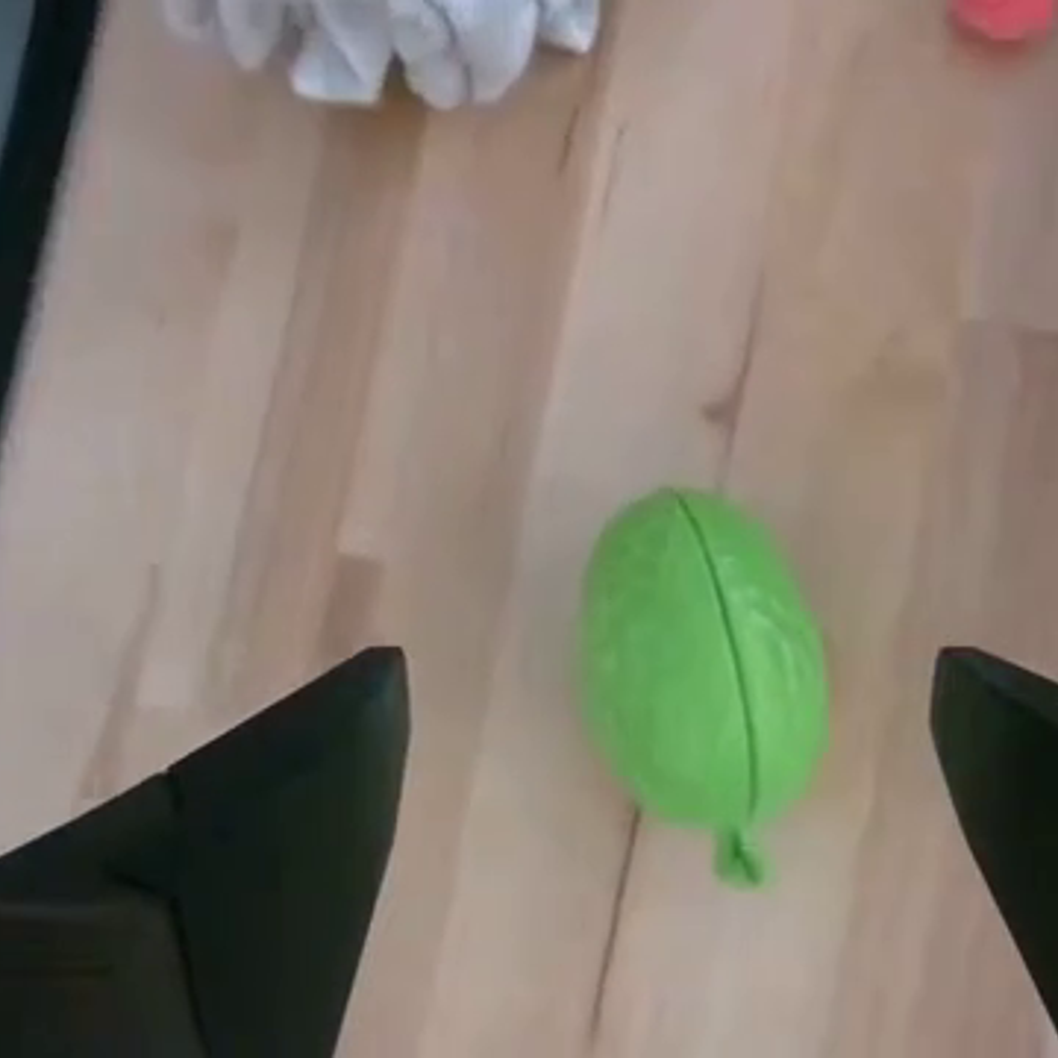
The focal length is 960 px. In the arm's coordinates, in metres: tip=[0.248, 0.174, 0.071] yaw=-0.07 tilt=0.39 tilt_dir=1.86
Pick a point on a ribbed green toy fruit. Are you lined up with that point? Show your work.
Ribbed green toy fruit: pixel (706, 665)
Where the gripper would land: (699, 625)
Error right in the picture ≈ 0.001 m
Error up in the picture ≈ -0.008 m
Picture right, in the arm's axes = (cos(yaw), sin(yaw)) = (cos(-0.07), sin(-0.07)) = (0.998, -0.070)
Picture up, in the arm's axes = (-sin(yaw), cos(yaw)) = (0.070, 0.998)
Move = error right · picture right + error up · picture up = 0.001 · (0.998, -0.070) + (-0.008) · (0.070, 0.998) = (0.000, -0.008) m
Goal = tip + move = (0.248, 0.174) + (0.000, -0.008) = (0.248, 0.166) m
Distance to move = √(0.000² + (-0.008)²) = 0.008 m
Lined up (within 0.02 m)? 0.008 < 0.02, so yes
